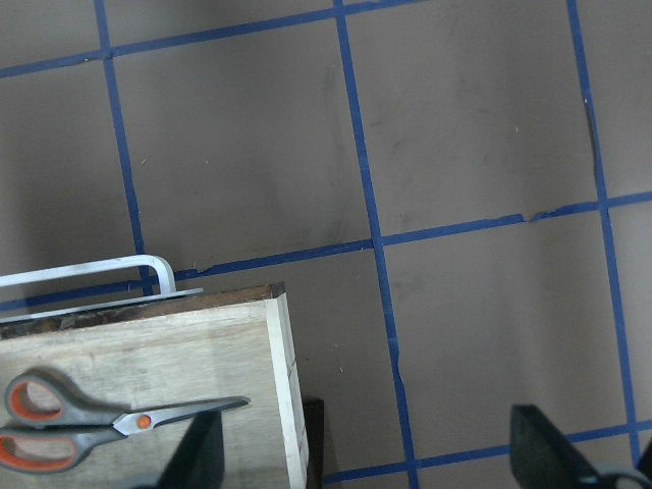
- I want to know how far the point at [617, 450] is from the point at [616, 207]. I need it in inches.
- 10.2 inches
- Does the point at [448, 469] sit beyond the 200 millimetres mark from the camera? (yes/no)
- yes
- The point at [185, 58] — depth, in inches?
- 19.1 inches
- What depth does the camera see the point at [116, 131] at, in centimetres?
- 48.8 centimetres
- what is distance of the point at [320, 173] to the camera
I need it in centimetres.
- 49.0 centimetres
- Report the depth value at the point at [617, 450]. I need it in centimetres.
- 50.0 centimetres
